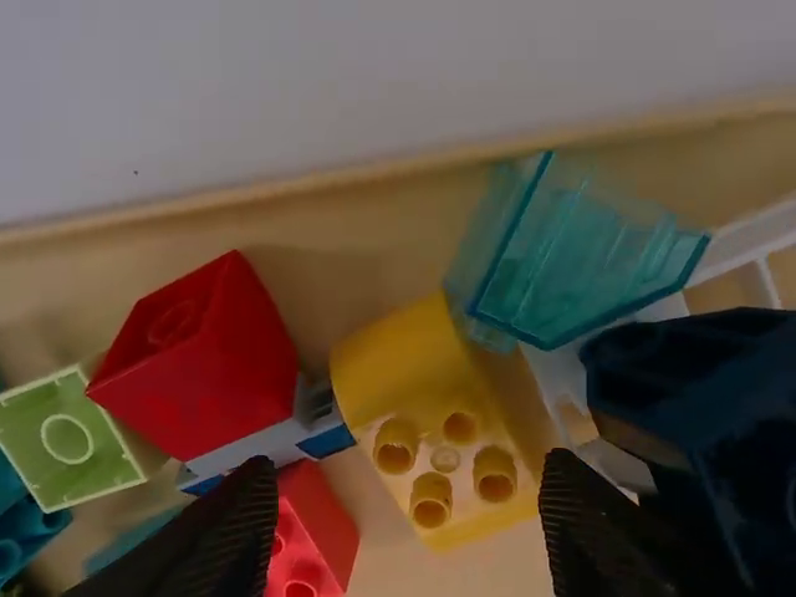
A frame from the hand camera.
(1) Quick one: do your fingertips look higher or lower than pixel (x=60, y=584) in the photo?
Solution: higher
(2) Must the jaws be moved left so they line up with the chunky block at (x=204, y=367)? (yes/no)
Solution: yes
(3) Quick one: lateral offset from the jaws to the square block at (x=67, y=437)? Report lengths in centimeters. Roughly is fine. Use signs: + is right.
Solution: -8
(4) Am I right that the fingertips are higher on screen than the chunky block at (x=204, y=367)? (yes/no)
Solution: no
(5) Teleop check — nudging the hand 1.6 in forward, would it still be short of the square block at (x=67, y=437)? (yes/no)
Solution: no
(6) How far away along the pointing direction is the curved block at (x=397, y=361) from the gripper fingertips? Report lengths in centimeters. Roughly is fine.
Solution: 2
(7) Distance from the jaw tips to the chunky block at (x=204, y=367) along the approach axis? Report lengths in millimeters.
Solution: 14
